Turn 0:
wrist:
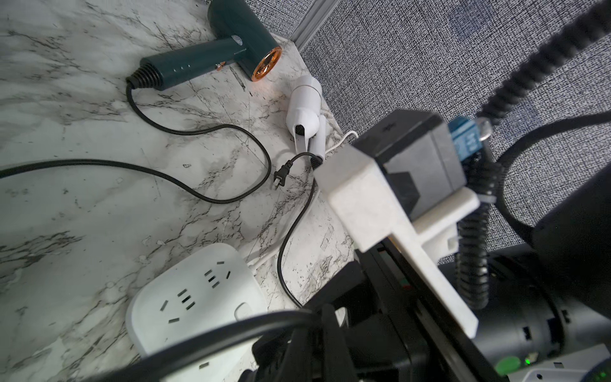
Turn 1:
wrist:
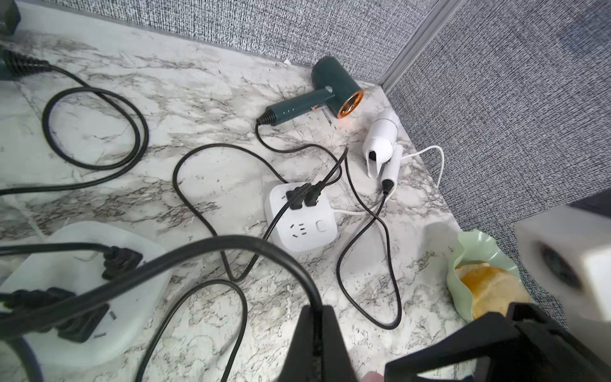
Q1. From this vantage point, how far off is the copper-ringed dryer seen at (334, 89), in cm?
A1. Approximately 44.6 centimetres.

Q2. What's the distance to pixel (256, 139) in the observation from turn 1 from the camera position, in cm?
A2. Around 35.8 centimetres.

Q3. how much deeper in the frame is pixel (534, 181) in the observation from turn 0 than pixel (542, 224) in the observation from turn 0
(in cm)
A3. Around 37.0 centimetres, I think.

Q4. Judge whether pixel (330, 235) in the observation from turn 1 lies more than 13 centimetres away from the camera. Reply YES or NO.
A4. YES

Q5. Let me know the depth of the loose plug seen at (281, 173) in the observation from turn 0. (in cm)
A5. I'd say 32.1 centimetres.

